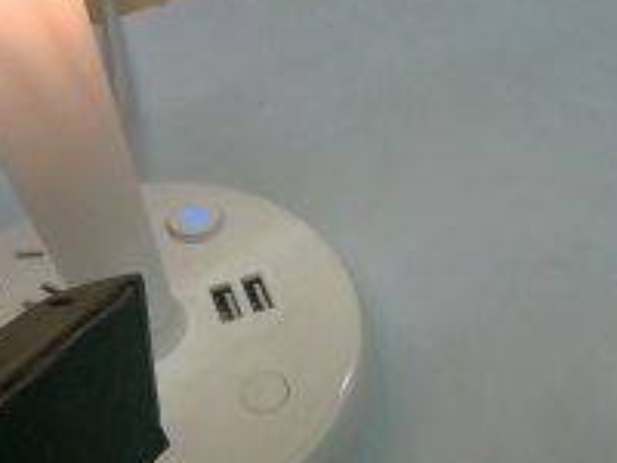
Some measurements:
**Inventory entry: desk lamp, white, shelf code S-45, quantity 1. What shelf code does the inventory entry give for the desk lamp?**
S-45

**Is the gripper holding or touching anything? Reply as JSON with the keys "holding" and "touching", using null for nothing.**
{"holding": null, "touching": null}

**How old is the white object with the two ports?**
The photo can't show how old it is.

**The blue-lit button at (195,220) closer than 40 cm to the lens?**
yes

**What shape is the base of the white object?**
Round, like a disc

